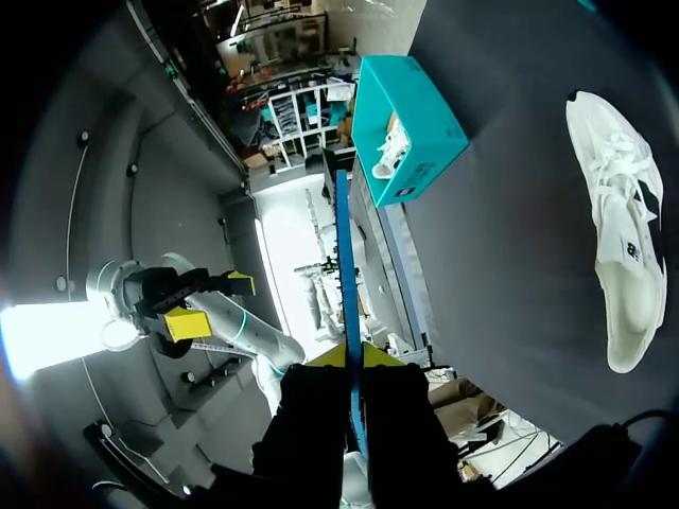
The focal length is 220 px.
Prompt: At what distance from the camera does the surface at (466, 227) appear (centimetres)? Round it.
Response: The camera is 48 centimetres from the surface at (466, 227).

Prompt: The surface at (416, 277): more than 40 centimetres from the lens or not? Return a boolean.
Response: True

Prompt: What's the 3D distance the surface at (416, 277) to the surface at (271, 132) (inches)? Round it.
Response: Roughly 141 inches.

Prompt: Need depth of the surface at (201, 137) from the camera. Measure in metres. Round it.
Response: Close to 2.60 metres.

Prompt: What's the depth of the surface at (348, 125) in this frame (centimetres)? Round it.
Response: About 321 centimetres from the camera.

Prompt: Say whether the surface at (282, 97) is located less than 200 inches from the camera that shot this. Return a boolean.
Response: True

